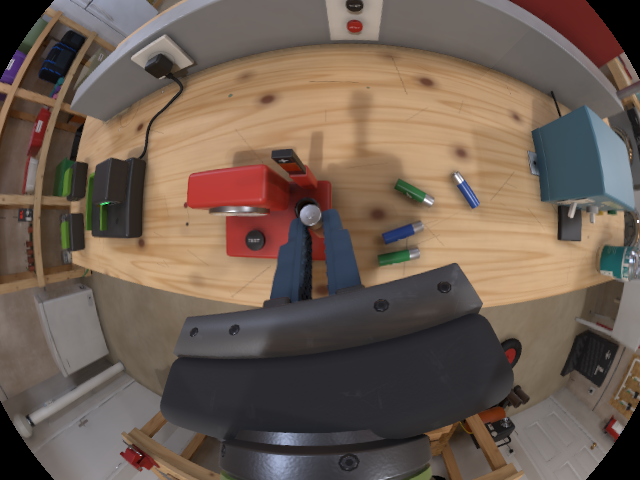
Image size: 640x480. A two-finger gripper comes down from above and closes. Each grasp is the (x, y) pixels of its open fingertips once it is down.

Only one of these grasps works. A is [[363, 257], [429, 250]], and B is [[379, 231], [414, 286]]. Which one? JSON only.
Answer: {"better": "A", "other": "blocked"}

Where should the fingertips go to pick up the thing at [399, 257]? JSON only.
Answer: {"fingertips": [[365, 257], [427, 253]]}

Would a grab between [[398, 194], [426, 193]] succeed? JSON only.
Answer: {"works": false, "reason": "too_narrow"}

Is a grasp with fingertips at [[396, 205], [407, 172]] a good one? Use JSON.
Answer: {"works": true}

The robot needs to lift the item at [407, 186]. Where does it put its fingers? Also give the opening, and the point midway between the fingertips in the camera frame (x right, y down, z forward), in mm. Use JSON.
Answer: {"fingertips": [[407, 207], [418, 181]], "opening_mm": 36, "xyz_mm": [109, -54, 234]}

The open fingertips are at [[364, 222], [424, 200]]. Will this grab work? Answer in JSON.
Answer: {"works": false, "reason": "misses"}

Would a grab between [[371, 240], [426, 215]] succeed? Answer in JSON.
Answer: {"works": true}

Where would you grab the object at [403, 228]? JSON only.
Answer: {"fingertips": [[370, 241], [430, 221]]}

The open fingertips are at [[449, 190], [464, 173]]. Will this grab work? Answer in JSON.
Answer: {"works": true}

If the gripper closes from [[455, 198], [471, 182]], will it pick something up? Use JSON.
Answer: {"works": true}

